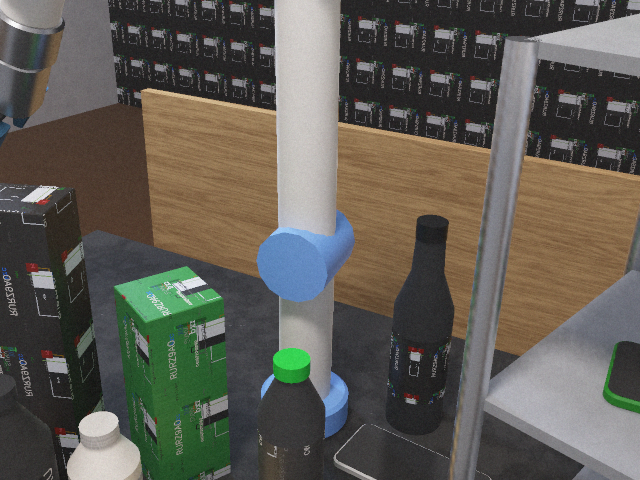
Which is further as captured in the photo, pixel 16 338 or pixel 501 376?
pixel 16 338

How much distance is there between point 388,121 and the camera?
3.750m

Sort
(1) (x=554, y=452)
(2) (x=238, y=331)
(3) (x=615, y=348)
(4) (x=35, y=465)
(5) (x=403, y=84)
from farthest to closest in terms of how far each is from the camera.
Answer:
(5) (x=403, y=84) → (2) (x=238, y=331) → (1) (x=554, y=452) → (4) (x=35, y=465) → (3) (x=615, y=348)

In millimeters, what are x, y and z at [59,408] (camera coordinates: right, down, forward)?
(-222, 144, 609)

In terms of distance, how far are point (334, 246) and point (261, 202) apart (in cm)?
52.8

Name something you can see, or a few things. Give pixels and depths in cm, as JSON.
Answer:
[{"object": "box", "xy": [175, 374], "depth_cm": 60.5}]

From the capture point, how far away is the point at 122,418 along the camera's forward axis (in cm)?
75.7

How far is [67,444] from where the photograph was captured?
0.626 meters

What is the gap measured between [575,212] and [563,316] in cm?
15.4

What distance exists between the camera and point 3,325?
578 mm

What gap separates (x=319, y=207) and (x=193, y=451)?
0.819 ft

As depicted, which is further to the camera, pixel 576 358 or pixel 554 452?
pixel 554 452

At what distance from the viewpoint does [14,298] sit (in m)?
0.565

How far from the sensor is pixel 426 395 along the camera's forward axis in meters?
0.722

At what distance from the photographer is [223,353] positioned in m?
0.628

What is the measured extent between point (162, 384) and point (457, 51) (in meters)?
3.089

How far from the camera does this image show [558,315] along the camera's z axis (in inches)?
38.89

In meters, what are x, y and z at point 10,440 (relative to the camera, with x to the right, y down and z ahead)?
(-0.224, 0.145, 0.517)
